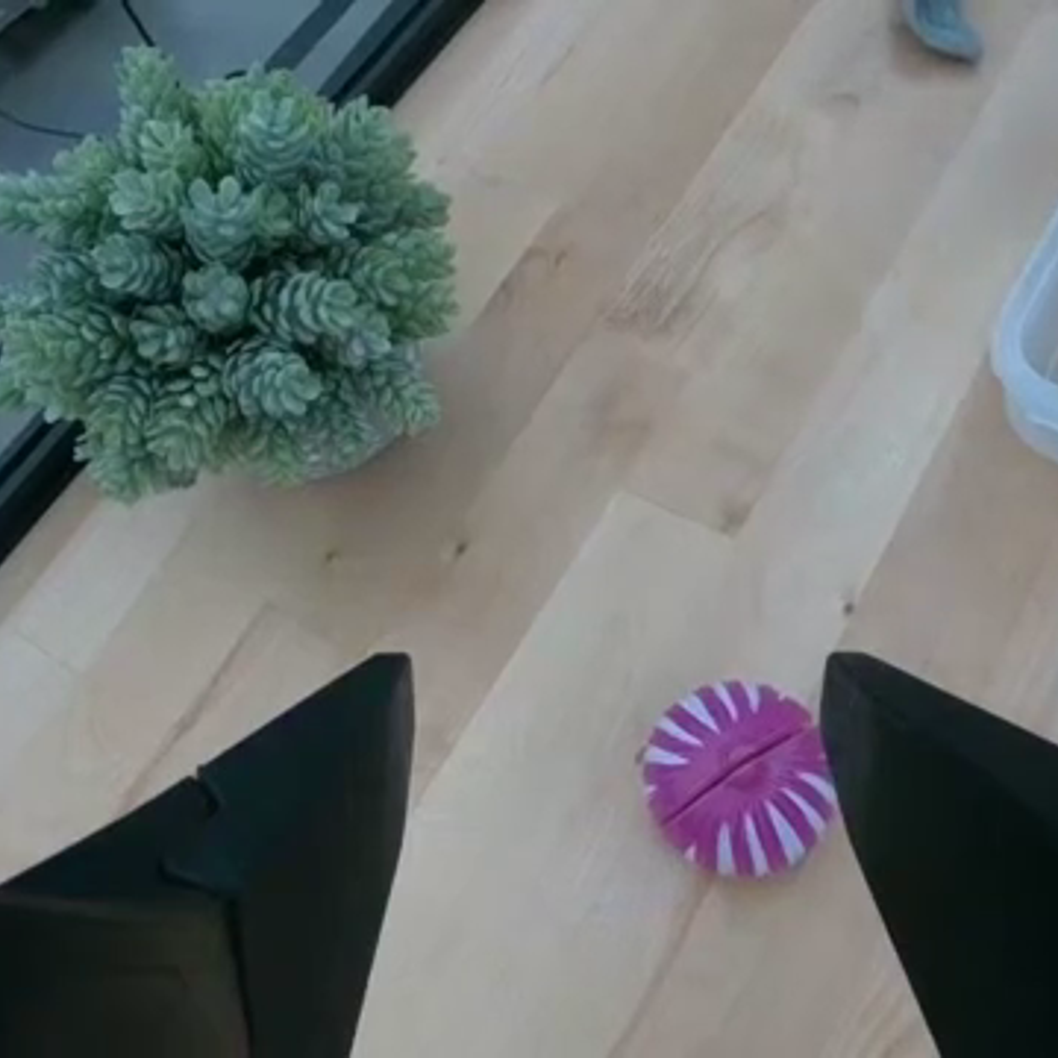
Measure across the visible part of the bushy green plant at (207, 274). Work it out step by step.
Actual size ≈ 12.3 cm
Endpoints: (30, 274), (451, 274)
Size in the image = 451 - 30 = 421 px
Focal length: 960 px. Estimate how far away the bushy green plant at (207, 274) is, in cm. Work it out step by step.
Depth = focal length × actual size / size in the image = 960 × 12.3 / 421 = 28.0 cm
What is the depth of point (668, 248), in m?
0.395
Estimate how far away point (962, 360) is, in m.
0.350
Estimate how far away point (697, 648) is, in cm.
31.8
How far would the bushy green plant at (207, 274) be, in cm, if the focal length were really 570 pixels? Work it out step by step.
Depth = focal length × actual size / size in the image = 570 × 12.3 / 421 = 16.7 cm
